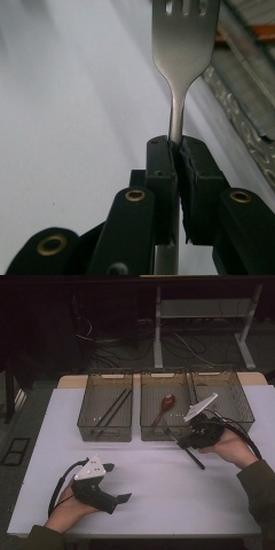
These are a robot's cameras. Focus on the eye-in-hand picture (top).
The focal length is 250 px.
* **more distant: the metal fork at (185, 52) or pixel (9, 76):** Pixel (9, 76).
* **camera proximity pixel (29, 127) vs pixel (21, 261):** Pixel (21, 261).
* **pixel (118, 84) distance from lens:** 19.3 centimetres.
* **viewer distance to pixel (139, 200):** 6.7 centimetres.
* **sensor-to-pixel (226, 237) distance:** 6.4 centimetres.
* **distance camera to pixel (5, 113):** 20.0 centimetres.
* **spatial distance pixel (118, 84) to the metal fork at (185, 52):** 11.6 centimetres.
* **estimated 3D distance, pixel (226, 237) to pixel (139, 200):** 2.5 centimetres.
